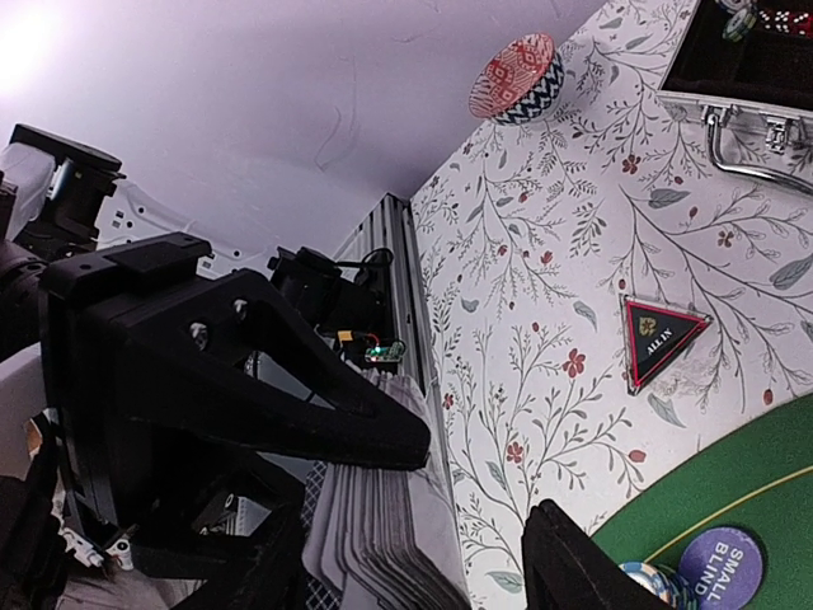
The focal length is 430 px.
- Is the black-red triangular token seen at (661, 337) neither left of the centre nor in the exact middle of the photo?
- Yes
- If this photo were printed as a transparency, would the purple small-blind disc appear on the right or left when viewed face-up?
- Right
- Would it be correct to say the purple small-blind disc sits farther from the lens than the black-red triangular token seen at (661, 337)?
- No
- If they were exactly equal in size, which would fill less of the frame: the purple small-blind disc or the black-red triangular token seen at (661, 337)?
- The black-red triangular token
